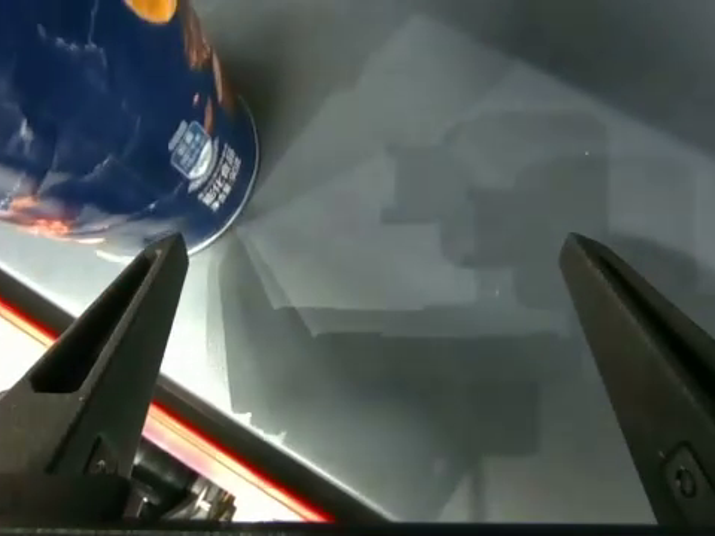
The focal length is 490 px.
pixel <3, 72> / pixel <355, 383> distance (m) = 0.111
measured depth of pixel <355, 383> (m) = 0.143
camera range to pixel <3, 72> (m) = 0.062
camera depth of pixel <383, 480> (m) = 0.140
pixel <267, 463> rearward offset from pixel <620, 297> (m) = 0.043
